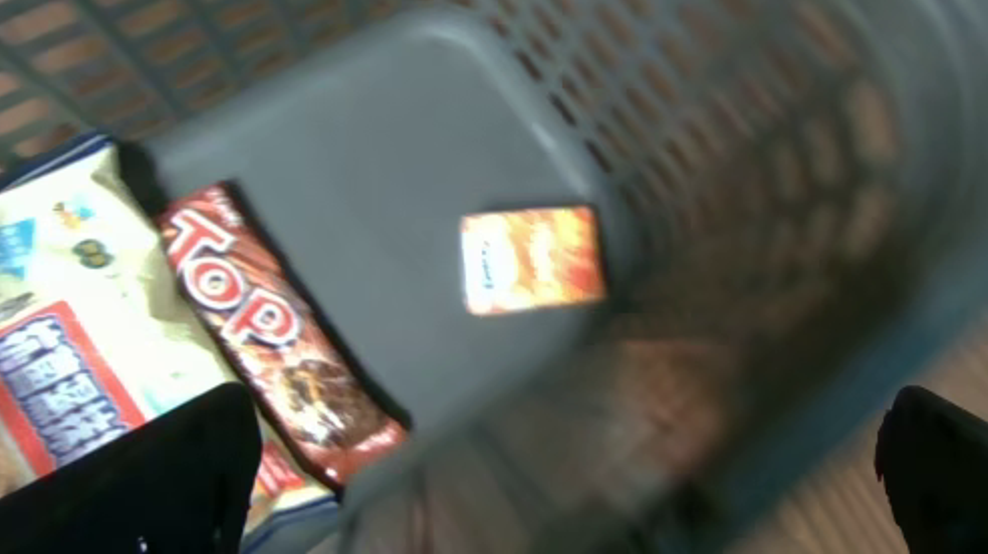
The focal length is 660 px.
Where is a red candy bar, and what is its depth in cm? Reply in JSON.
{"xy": [336, 426], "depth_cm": 33.1}
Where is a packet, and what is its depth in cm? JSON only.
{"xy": [65, 340], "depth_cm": 29.8}
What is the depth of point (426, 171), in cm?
39.2
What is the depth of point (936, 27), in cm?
17.7
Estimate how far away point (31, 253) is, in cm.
30.6
